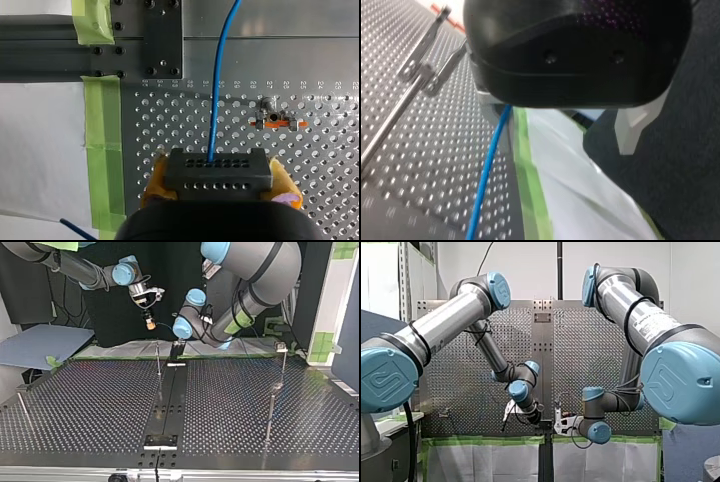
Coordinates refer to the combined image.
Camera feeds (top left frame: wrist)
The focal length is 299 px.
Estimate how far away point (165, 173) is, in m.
0.118
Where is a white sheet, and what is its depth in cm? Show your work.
Pixel: (40, 150)
Edge pixels: (45, 83), (45, 216)
Size in the image = 216 - 83 = 133 px
Physical size ≈ 19.4 cm
Distance from the camera = focal length × physical size / size in the image = 299 × 19.4 / 133 = 43.6 cm
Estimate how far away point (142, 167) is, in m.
0.409
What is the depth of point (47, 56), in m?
0.404
